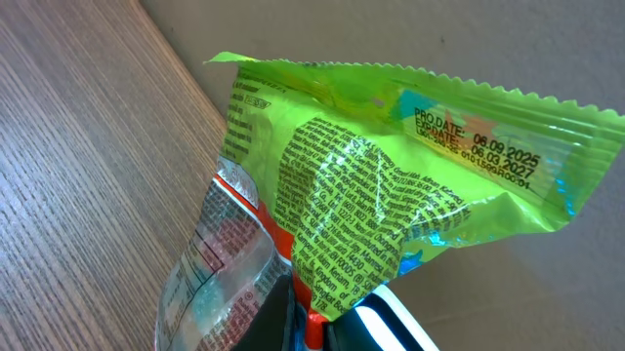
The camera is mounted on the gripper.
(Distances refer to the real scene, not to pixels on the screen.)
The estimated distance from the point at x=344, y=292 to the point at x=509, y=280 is 0.154 m.
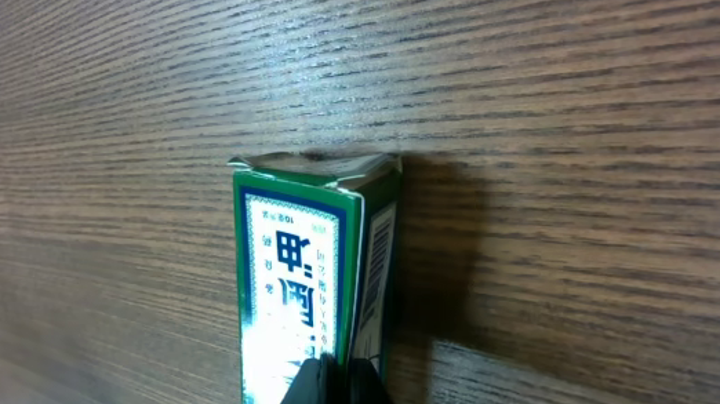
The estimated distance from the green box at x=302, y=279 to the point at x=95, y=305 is 0.139 m.
